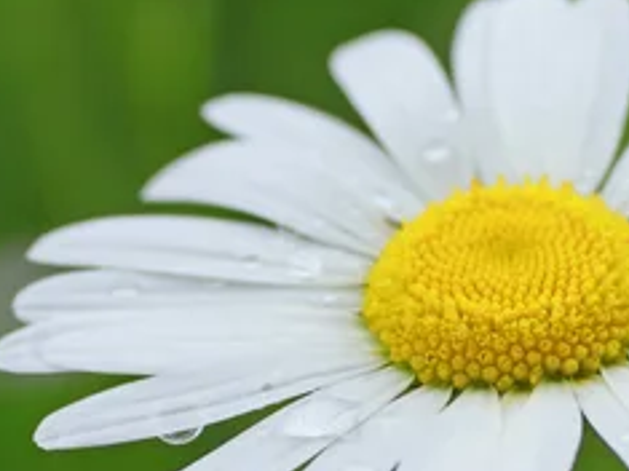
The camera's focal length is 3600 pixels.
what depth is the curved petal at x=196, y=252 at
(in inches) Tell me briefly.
It's roughly 7.3 inches from the lens.
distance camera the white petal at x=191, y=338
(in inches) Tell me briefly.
Around 6.9 inches.
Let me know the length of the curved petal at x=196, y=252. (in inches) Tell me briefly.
My estimate is 0.7 inches.
